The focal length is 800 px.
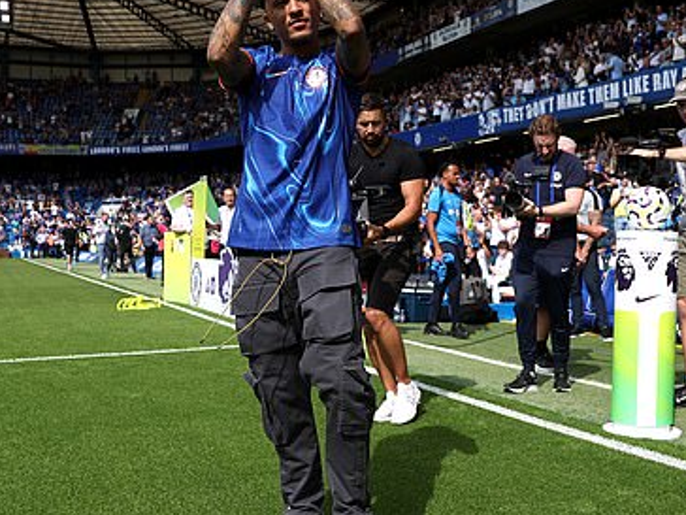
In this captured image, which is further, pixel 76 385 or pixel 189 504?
pixel 76 385

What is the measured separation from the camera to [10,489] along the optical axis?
12.0 feet

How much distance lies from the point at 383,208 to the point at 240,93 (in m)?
2.86

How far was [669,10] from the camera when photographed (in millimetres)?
25547

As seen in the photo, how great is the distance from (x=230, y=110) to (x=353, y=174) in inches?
1867

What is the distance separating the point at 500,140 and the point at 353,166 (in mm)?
27069

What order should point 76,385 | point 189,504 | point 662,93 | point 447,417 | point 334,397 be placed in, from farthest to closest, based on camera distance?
1. point 662,93
2. point 76,385
3. point 447,417
4. point 189,504
5. point 334,397

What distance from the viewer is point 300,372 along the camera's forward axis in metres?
2.97

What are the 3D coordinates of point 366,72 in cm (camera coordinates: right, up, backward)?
(9, 71, -302)

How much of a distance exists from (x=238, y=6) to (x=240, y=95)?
37cm

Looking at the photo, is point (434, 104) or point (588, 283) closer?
point (588, 283)

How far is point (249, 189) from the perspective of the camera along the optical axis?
307cm

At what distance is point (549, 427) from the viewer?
481 centimetres

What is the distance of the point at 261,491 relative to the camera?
11.9 ft

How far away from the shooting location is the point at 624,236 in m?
4.96

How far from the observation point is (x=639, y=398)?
15.2ft

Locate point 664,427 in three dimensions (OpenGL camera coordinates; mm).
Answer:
(1875, -987, -4630)

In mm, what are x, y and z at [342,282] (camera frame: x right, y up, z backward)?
(-2, -87, -2908)

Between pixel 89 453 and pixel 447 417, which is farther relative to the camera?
pixel 447 417

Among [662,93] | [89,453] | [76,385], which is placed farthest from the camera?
[662,93]

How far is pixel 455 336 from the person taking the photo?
32.4 feet

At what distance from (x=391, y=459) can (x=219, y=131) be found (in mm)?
48554

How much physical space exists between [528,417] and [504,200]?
1.63 meters
